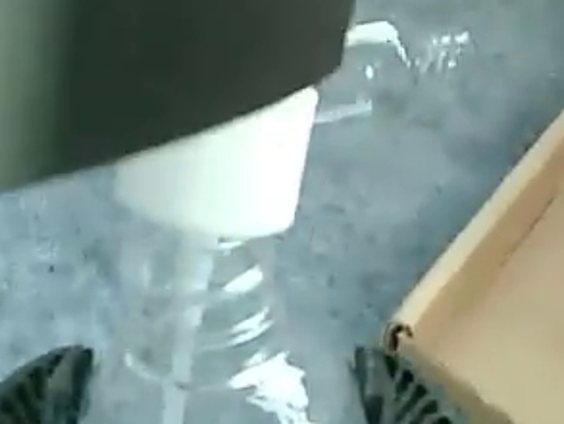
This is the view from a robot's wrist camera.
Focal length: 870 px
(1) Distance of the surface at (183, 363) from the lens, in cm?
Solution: 11.4
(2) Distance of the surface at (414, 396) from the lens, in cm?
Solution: 11.5
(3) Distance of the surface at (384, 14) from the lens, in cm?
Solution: 35.1
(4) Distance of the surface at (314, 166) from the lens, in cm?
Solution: 30.4
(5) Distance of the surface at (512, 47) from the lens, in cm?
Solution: 34.1
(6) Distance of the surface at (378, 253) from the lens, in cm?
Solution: 28.3
